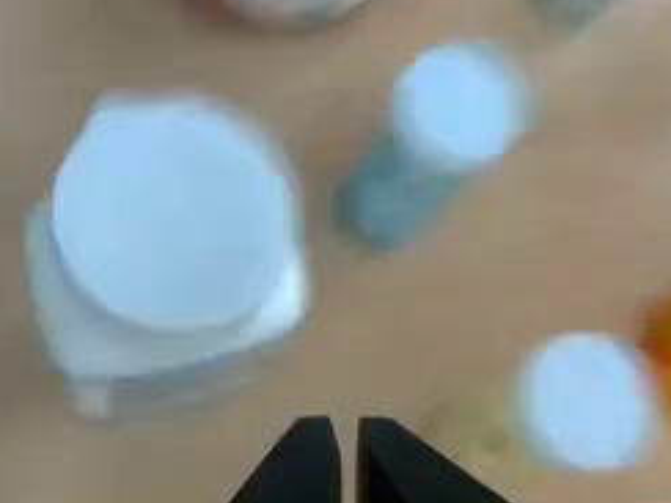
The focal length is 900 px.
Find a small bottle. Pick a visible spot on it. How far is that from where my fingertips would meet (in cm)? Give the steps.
Where the fingertips would meet: pixel (362, 462), depth ≈ 10.9 cm
Small bottle: pixel (463, 108), depth ≈ 18.0 cm
Ahead = object depth - fingertip depth = 18.0 - 10.9 = 7.1 cm
Right of the fingertips ≈ 2.7 cm
Down from the fingertips ≈ -5.9 cm
Distance = √(ahead² + right² + down²) = √(7.1² + 2.7² + (-5.9)²) = 9.6 cm
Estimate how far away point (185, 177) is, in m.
0.142
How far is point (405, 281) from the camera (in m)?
0.233
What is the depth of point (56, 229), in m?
0.136
